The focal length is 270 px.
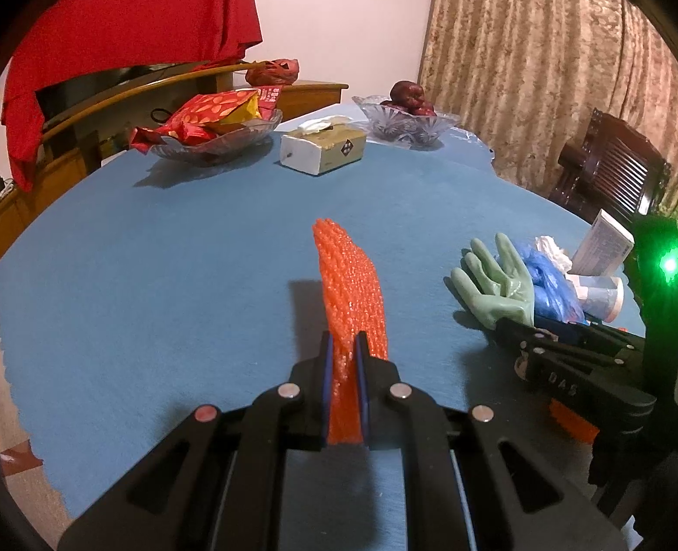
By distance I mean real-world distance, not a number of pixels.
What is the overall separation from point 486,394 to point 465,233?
20.4 centimetres

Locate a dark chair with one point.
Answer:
(612,173)

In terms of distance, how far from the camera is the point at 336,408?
105mm

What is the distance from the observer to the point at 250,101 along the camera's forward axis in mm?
399

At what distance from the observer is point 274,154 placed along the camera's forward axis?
1.487 ft

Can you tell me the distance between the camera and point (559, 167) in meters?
1.395

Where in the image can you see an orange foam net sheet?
(349, 286)

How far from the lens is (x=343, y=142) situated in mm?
375

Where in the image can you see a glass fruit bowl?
[408,117]

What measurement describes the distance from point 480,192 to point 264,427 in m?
0.457

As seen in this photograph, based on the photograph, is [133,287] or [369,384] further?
[133,287]

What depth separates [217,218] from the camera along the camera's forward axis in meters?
0.295

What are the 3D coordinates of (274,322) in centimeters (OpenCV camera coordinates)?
(-4.9, 3.5, 19.7)

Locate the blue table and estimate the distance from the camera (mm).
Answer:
(169, 273), 226 mm

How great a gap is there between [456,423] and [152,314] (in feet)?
0.764

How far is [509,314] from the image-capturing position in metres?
0.176

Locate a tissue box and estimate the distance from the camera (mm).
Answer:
(323, 149), 351 mm

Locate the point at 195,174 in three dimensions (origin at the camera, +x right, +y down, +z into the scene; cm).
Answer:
(-24.9, -17.6, 39.3)

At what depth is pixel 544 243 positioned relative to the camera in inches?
9.41

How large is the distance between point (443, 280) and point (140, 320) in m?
0.281

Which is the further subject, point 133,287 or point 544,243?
point 544,243
